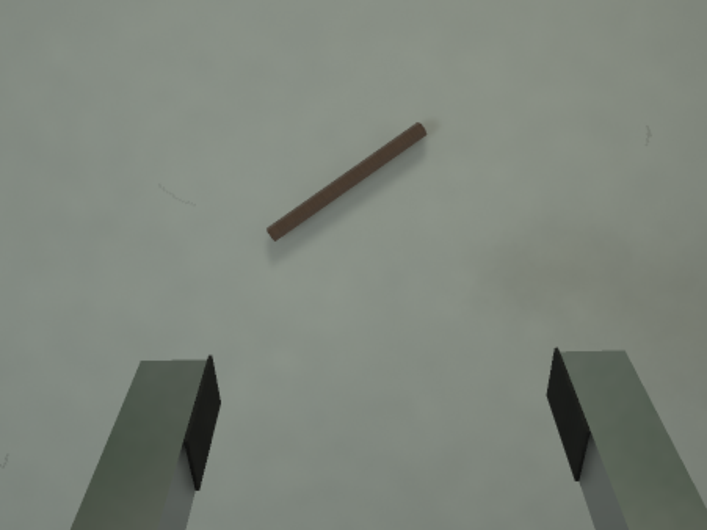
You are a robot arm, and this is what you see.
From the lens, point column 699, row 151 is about 19.9 cm away.
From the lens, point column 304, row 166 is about 20.5 cm away.
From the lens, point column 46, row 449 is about 20.2 cm away.
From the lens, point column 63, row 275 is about 20.7 cm away.
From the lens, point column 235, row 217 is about 20.5 cm away.
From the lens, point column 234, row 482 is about 19.8 cm away.
